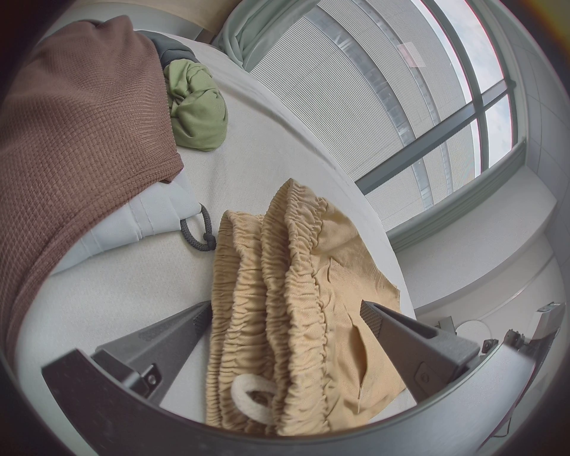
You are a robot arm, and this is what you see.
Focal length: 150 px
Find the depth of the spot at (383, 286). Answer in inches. 11.7
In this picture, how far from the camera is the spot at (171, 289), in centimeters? 6.5
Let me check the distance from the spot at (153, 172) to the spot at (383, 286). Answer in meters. 0.408
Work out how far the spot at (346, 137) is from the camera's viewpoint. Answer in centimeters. 100.8
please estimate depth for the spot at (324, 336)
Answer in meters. 0.060
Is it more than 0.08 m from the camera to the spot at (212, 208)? yes
